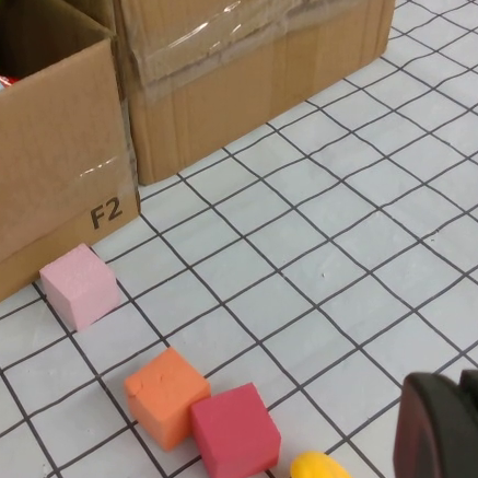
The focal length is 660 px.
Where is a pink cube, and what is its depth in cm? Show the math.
Pixel: (80, 286)
Endpoints: (62, 257), (101, 318)
Apparent size = √((101 − 62)² + (318 − 257)²) = 72 px
Real size ≈ 4.9 cm
Depth = focal length × real size ÷ apparent size = 660 × 4.9 ÷ 72 = 44.9 cm
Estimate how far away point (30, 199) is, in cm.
42.1
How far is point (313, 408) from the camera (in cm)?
39.0
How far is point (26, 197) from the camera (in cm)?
41.8
